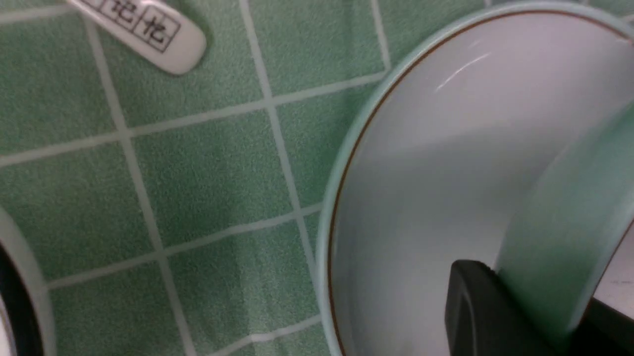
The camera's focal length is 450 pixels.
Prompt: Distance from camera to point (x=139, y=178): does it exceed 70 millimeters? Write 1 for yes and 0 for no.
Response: 1

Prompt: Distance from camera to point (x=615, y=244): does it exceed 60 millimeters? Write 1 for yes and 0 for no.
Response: 1

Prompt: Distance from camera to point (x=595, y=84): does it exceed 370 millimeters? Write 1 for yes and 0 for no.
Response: 0

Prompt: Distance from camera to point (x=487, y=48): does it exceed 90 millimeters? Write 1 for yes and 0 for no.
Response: 1

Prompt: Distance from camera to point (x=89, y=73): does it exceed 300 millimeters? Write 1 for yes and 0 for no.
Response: 0

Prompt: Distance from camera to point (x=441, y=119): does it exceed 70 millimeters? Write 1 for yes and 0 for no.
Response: 1

